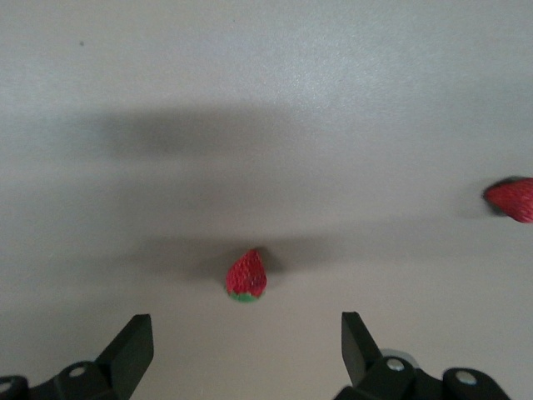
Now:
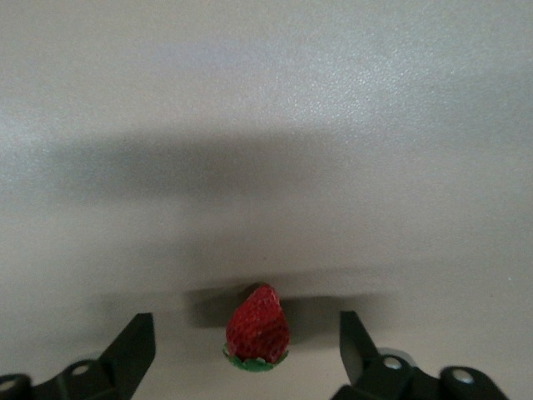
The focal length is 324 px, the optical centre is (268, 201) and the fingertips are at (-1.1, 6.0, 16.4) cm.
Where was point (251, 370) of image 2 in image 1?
[242, 301]
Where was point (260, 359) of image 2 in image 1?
[248, 293]
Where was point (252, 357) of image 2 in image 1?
[243, 292]
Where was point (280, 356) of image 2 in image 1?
[261, 292]
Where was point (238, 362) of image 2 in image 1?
[234, 296]
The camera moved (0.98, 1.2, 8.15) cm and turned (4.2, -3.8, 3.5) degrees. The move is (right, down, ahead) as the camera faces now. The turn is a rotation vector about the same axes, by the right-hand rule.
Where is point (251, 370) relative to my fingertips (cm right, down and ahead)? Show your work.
In image 1: (242, 301)
Lens distortion: small
Corrected for the turn = (242, 301) rotated by (-4.2, 3.8, -3.5) degrees = (270, 328)
Shift in y = 328 - 370 = -42 px
Pixels from centre = 328 - 201 = 127 px
Depth = (focal length · move down - pixels from centre · move ahead) / shift = (324 · 1.2 - 127 · 8.15) / (-42) = (388.8 - 1035.05) / (-42) = -646.25 / (-42) = 15.4 cm
Right of the camera = (x - centre x) · depth / focal length = (251 - 268) · 15.4 / 324 = -0.8 cm
Down from the camera = (y - centre y) · depth / focal length = (370 - 201) · 15.4 / 324 = 8.0 cm
From the fingertips = (right, down, depth) - fingertips = (-0.8, 8.0, 15.4) - (-1.1, 6.0, 16.4) = (0.3, 2.0, -1.0) cm
Between the fingers? no
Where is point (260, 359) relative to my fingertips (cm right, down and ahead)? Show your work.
In image 1: (248, 293)
Lens distortion: small
Corrected for the turn = (248, 293) rotated by (-4.2, 3.8, -3.5) degrees = (276, 320)
Shift in y = 320 - 359 = -39 px
Pixels from centre = 320 - 201 = 119 px
Depth = (focal length · move down - pixels from centre · move ahead) / shift = (324 · 1.2 - 119 · 8.15) / (-39) = (388.8 - 969.85) / (-39) = -581.05 / (-39) = 14.9 cm
Right of the camera = (x - centre x) · depth / focal length = (260 - 268) · 14.9 / 324 = -0.4 cm
Down from the camera = (y - centre y) · depth / focal length = (359 - 201) · 14.9 / 324 = 7.3 cm
From the fingertips = (right, down, depth) - fingertips = (-0.4, 7.3, 14.9) - (-1.1, 6.0, 16.4) = (0.7, 1.3, -1.5) cm
Between the fingers? maybe
